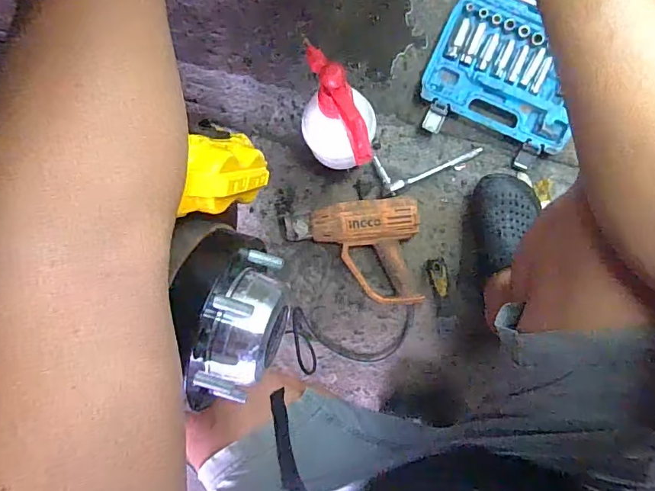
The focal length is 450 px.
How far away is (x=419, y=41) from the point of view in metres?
0.807

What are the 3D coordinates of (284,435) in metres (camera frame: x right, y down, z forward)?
(-0.054, 0.242, 0.586)

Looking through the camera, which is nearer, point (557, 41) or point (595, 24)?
point (595, 24)

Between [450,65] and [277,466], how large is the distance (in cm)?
68.5

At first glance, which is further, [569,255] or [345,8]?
[345,8]

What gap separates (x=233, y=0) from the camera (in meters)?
0.860

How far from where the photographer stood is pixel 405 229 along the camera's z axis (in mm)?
771

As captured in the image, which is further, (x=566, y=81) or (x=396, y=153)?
(x=396, y=153)

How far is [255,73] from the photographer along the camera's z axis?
862 millimetres

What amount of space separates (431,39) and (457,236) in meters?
0.358

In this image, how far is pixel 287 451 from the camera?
576 mm

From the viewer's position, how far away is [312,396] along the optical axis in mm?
630

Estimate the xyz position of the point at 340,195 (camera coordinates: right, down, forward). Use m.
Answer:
(0.025, -0.091, 0.827)

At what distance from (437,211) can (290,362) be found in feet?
1.279

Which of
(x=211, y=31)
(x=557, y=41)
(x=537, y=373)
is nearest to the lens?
(x=557, y=41)

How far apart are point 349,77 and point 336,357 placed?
1.708 feet

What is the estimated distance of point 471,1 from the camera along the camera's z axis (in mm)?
756

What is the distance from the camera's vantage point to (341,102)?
593 mm

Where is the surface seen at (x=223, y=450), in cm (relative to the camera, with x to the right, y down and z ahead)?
(-13.4, 26.8, 60.5)

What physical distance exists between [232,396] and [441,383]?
496 mm

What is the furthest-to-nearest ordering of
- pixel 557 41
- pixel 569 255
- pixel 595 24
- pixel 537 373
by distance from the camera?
1. pixel 537 373
2. pixel 569 255
3. pixel 557 41
4. pixel 595 24

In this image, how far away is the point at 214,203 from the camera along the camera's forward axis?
0.382 m

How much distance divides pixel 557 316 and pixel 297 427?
34.9 cm
